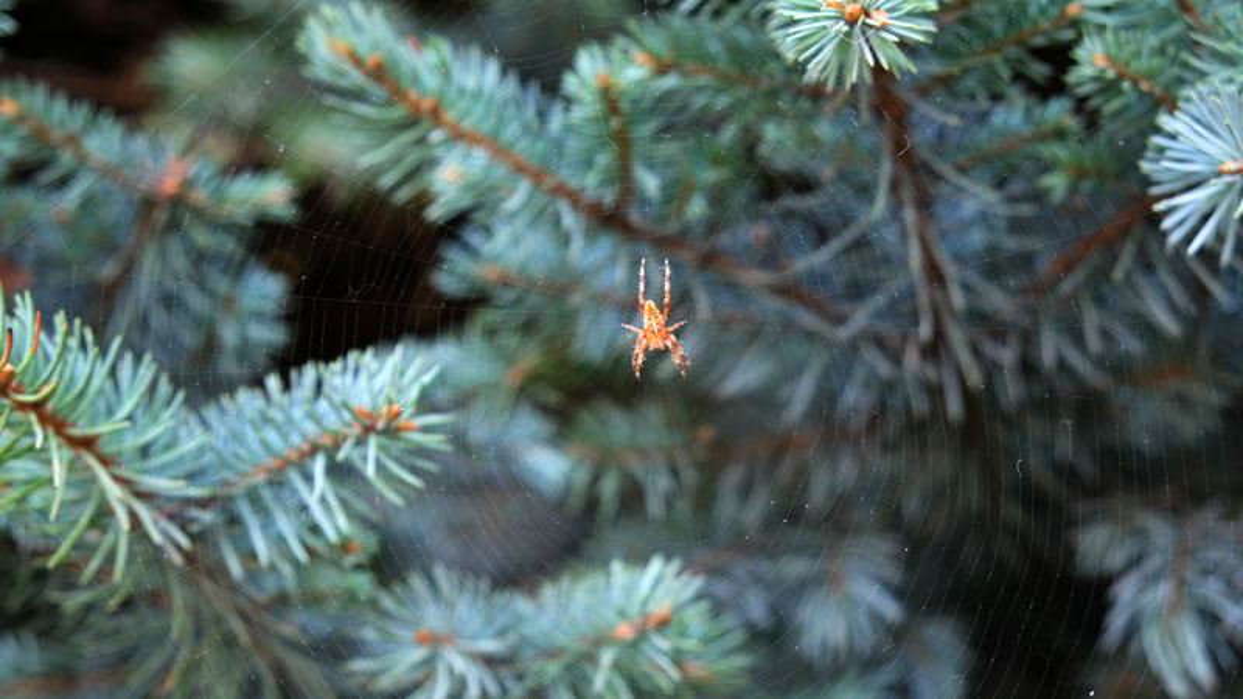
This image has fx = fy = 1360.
the spruce branch at pixel (925,249) z distance from camera: 384 millimetres
the brown twig at pixel (580,196) camera range: 368 millimetres
